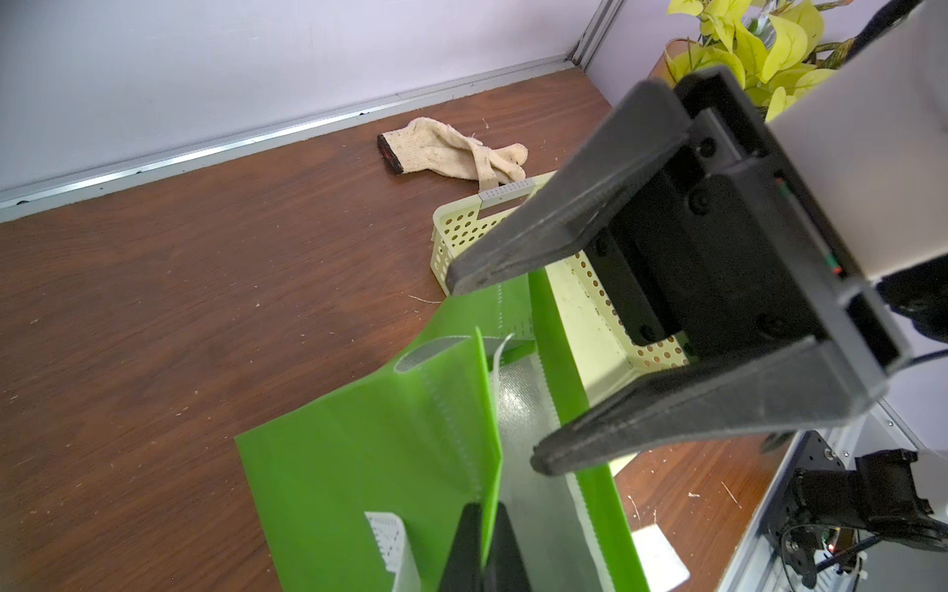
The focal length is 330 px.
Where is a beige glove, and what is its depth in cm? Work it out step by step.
Position in the image: (426, 144)
Opposite edges: (378, 138), (521, 168)
Size in pixels = sqrt((521 - 378)^2 + (168 - 138)^2) = 146 px
Actual size ≈ 20.6 cm
Distance = focal length * actual size / size in pixels = 330 * 20.6 / 146 = 46.6 cm
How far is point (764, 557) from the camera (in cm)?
41.6
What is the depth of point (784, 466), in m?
0.477
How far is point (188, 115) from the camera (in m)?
0.361
